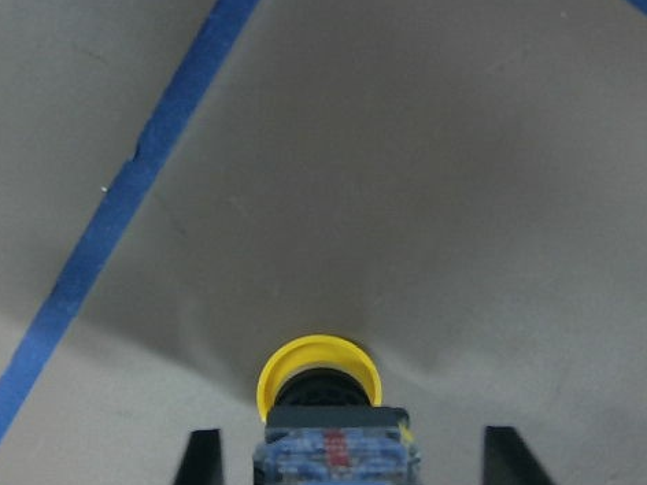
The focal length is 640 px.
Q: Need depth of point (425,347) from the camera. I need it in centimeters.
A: 20.6 cm or so.
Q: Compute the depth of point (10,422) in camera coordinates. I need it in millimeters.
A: Around 200 mm.
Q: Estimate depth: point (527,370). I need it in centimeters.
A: Somewhere near 21.0 cm.
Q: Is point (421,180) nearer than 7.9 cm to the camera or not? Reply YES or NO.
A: NO
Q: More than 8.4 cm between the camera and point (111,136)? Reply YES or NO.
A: YES
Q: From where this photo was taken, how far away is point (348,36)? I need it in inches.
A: Close to 7.3 in.
